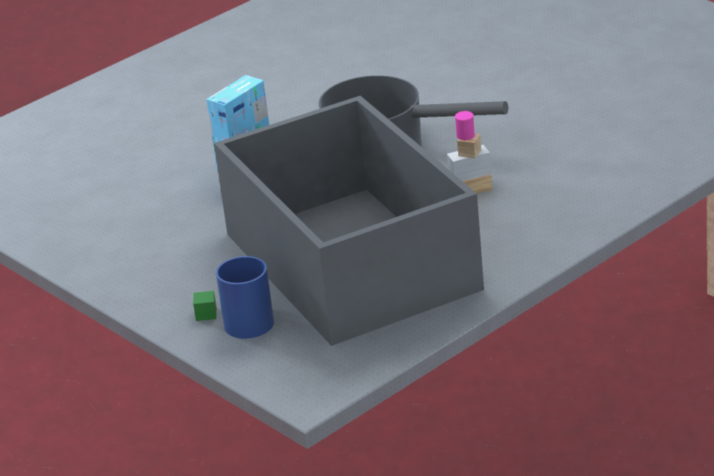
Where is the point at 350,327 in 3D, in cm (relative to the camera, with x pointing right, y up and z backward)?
(-0.9, -13.2, -308.6)

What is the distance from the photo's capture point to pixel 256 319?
310.8cm

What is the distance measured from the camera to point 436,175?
3169mm

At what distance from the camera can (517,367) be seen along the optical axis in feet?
15.034

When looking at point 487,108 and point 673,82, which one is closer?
point 487,108

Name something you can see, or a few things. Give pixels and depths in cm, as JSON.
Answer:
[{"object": "cube", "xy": [204, 306], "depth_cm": 316.1}, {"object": "cylinder", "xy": [465, 126], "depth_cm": 335.8}]

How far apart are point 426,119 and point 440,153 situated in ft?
0.414

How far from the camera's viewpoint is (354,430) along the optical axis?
4.445 meters

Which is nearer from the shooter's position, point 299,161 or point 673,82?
point 299,161

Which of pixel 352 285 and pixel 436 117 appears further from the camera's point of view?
pixel 436 117

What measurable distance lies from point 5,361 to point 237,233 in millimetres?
1614

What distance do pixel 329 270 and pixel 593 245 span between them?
1.543 ft

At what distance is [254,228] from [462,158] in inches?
14.87

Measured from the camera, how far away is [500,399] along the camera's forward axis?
14.726 feet

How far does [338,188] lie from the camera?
3427mm

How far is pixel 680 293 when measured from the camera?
187.72 inches

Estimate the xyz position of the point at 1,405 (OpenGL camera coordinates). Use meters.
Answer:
(-0.790, -0.372, -4.644)

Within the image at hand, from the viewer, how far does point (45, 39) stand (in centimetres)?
622.2
